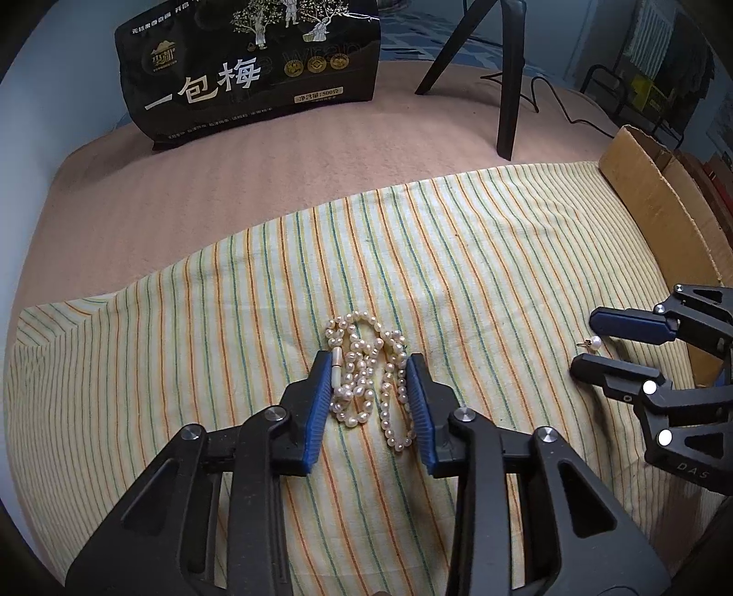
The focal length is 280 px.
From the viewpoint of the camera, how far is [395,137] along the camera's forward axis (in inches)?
7.92

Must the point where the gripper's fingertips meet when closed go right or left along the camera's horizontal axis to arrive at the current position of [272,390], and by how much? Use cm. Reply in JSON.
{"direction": "left", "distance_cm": 4.0}

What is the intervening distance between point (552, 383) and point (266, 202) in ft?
0.625

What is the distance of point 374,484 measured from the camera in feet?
0.309

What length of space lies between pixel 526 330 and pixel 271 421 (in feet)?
0.401

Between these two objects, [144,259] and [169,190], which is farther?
[169,190]

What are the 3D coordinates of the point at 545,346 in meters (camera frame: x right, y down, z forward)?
(0.091, 0.029, 0.122)

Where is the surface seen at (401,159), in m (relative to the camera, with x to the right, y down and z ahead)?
(0.024, -0.092, 0.185)

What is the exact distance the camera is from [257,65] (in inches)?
6.68

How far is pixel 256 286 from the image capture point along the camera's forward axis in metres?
0.132

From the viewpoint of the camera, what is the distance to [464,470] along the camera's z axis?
61mm

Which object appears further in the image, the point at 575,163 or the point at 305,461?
the point at 575,163

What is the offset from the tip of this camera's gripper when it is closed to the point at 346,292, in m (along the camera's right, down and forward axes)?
(-0.010, -0.033, 0.002)

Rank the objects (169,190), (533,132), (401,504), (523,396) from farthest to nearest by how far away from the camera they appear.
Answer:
(533,132) > (169,190) > (523,396) > (401,504)

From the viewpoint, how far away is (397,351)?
0.396ft

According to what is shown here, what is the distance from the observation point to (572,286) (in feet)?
0.457

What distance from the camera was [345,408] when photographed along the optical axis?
0.357 feet

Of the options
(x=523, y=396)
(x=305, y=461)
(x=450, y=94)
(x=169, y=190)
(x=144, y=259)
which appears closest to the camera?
(x=305, y=461)

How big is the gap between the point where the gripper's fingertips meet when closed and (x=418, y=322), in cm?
3.1

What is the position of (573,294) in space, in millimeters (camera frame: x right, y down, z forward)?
(123, 3, 137)

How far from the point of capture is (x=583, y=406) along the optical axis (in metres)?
0.106

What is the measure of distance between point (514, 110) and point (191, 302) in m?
0.275

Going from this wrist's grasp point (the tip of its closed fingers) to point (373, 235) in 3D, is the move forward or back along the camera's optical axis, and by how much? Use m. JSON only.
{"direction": "forward", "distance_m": 0.019}

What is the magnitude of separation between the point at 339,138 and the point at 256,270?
0.422 feet

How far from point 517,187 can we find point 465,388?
14.7cm

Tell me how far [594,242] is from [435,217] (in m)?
0.128

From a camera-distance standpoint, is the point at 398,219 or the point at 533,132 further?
the point at 533,132
